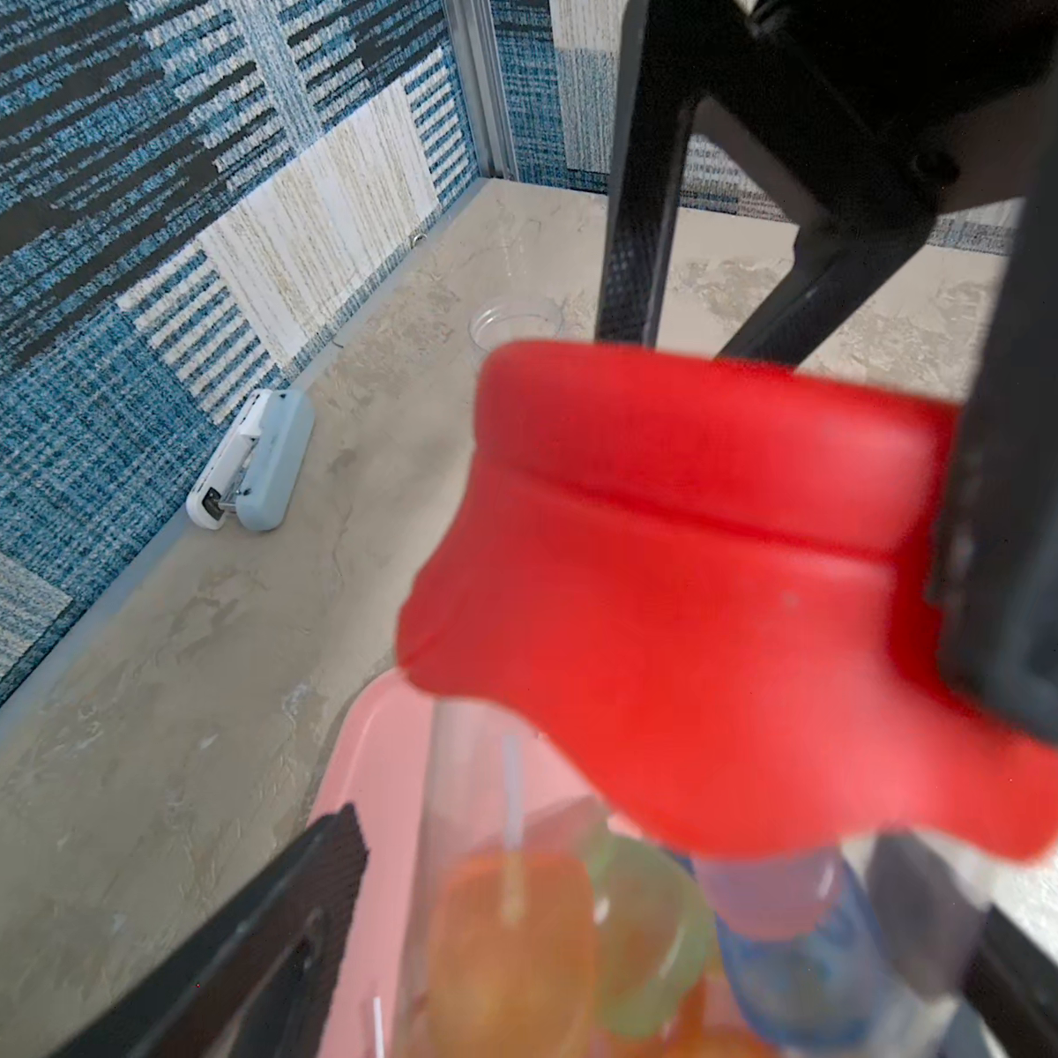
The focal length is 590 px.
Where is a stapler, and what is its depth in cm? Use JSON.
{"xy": [250, 459], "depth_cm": 38.9}
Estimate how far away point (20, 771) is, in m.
0.309
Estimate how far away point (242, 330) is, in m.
0.445
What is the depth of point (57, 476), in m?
0.354
